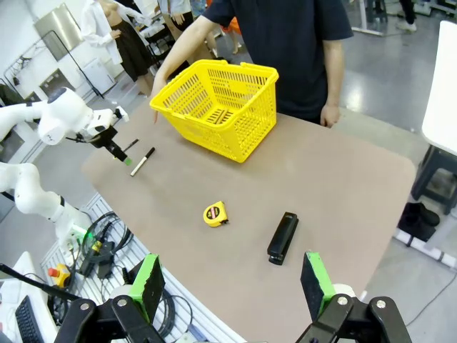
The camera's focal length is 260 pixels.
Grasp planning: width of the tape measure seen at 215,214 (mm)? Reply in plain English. Measured across, the tape measure seen at 215,214 comes to 63 mm.
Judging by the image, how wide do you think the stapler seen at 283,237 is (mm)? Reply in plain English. The real-world width of the stapler seen at 283,237 is close to 42 mm.
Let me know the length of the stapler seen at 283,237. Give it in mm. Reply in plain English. The estimate for the length of the stapler seen at 283,237 is 121 mm.
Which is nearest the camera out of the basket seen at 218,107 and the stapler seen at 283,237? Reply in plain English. Of the stapler seen at 283,237 and the basket seen at 218,107, the one nearer the lens is the stapler.
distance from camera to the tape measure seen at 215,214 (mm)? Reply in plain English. The camera is separated from the tape measure seen at 215,214 by 661 mm.
